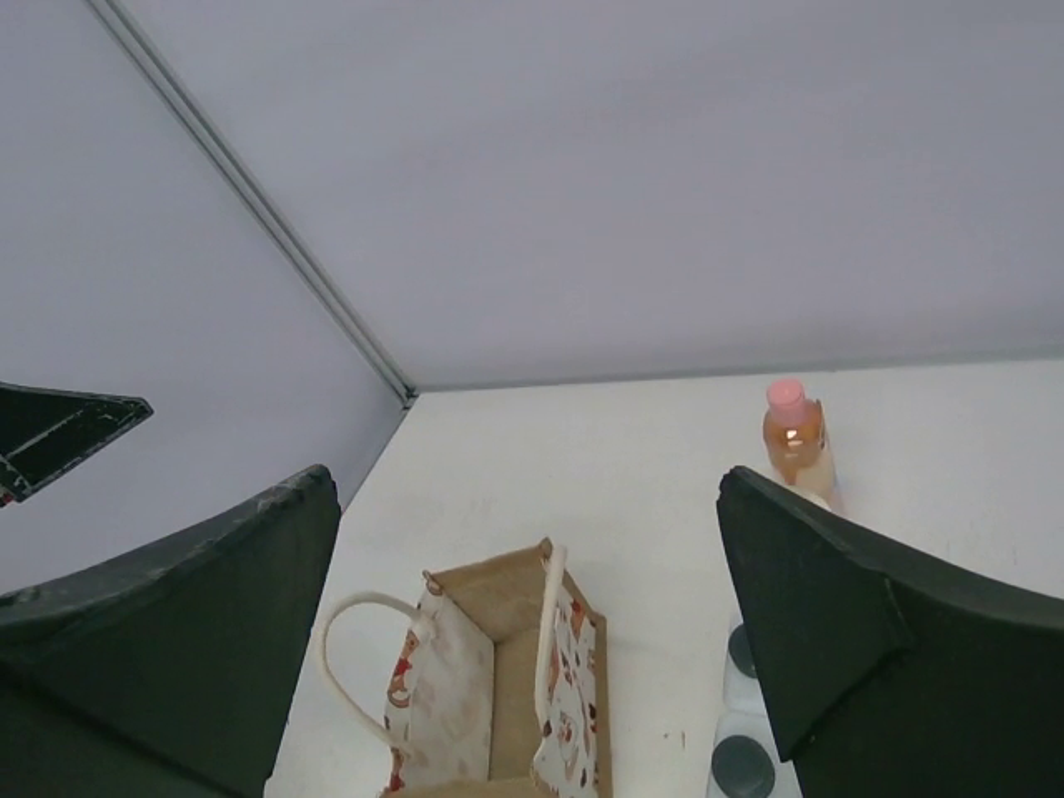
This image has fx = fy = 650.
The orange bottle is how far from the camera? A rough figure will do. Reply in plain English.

Somewhere near 546mm.

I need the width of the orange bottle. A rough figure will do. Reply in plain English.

Approximately 50mm.

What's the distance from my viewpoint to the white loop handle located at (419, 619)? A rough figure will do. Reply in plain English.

Depth: 599mm.

